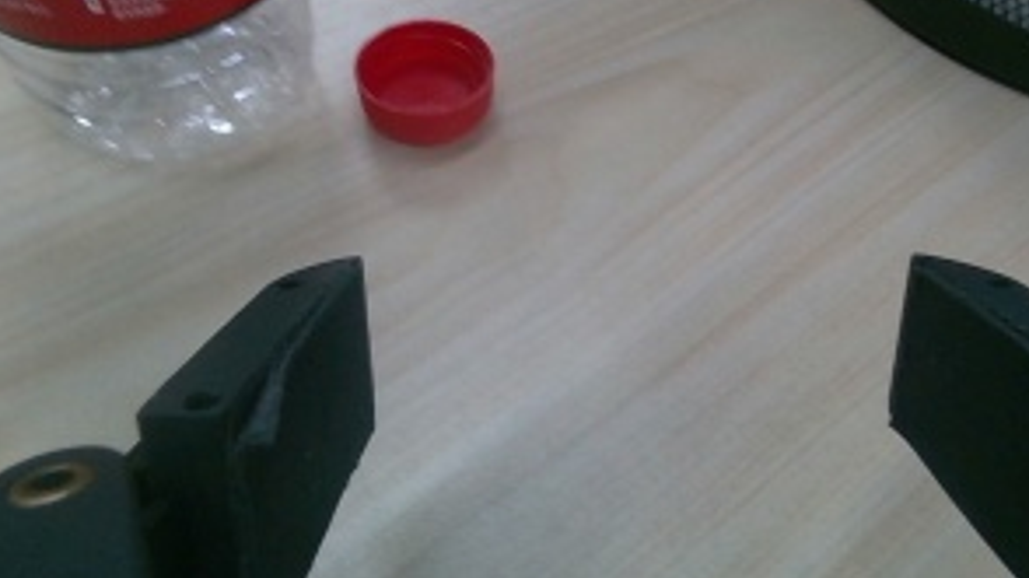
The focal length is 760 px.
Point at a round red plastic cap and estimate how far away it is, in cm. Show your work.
Location: (421, 68)
Opposite edges: (358, 84), (491, 84)
Size in the image = 491 - 358 = 133 px
True size ≈ 3.2 cm
Depth = focal length × true size / size in the image = 760 × 3.2 / 133 = 18.3 cm
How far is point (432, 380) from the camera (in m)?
0.15
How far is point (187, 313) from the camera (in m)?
0.15
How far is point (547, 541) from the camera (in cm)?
13.2
